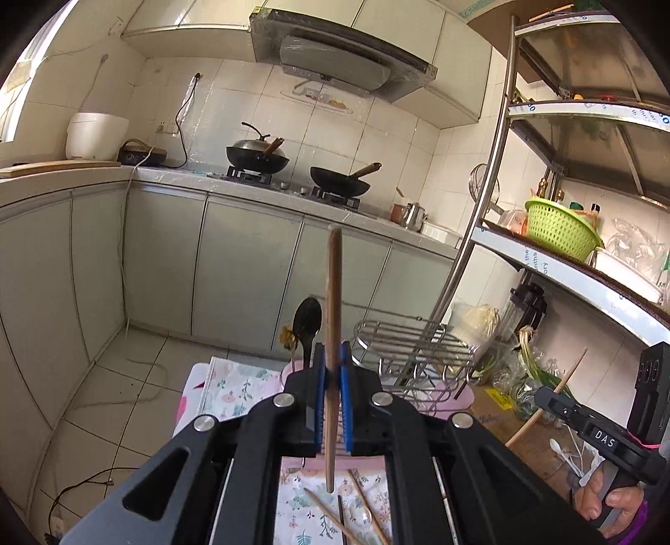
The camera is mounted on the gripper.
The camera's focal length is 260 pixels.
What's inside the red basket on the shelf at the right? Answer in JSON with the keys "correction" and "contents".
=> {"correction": "the basket on the shelf is light green, not red", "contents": "can't be seen clearly from this low angle"}
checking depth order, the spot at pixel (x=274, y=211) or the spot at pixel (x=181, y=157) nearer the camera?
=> spot at pixel (x=274, y=211)
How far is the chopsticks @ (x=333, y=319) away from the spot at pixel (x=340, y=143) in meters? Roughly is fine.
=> 1.6
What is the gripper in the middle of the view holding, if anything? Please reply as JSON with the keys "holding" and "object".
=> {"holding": true, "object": "a long brown stick that looks wooden, held upright"}
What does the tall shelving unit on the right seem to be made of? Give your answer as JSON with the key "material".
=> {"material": "metal, probably stainless steel"}
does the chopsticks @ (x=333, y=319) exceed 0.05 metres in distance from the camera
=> Yes.
